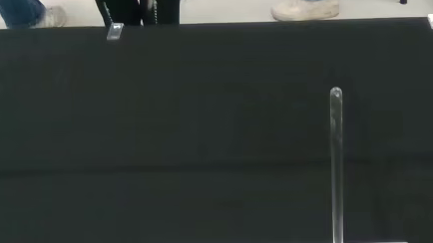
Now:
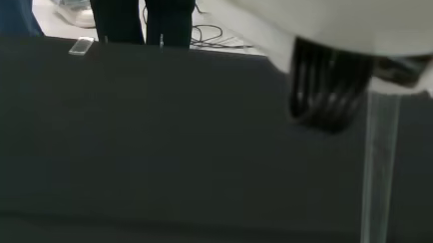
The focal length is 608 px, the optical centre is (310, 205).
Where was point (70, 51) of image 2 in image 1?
[106, 38]
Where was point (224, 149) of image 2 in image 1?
[241, 105]
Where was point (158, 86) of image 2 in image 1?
[181, 59]
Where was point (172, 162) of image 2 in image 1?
[205, 120]
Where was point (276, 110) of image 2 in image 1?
[275, 68]
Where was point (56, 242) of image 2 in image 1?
[140, 185]
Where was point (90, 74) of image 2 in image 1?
[127, 56]
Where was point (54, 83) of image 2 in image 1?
[103, 67]
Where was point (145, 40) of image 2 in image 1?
[138, 0]
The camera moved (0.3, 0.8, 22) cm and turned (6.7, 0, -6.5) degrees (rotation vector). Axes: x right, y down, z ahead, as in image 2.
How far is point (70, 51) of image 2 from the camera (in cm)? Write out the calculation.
Same point in image 1: (106, 38)
Lens distortion: small
Without the rotation = (106, 38) rotated by (-6.7, 0, 6.5) degrees = (127, 91)
Disparity in x = 127 - 70 = 57 px
Pixels from centre = 127 - 310 = -183 px
Depth = (focal length * move right - pixels from centre * move ahead) / disparity = (608 * 0.3 - (-183) * 22) / 57 = (182.4 - (-4026)) / 57 = 4208.4 / 57 = 73.8 cm
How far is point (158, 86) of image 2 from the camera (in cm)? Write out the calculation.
Same point in image 1: (181, 59)
Lens distortion: small
Without the rotation = (181, 59) rotated by (-6.7, 0, 6.5) degrees = (197, 119)
Disparity in x = 197 - 158 = 39 px
Pixels from centre = 197 - 310 = -113 px
Depth = (focal length * move right - pixels from centre * move ahead) / disparity = (608 * 0.3 - (-113) * 22) / 39 = (182.4 - (-2486)) / 39 = 2668.4 / 39 = 68.4 cm
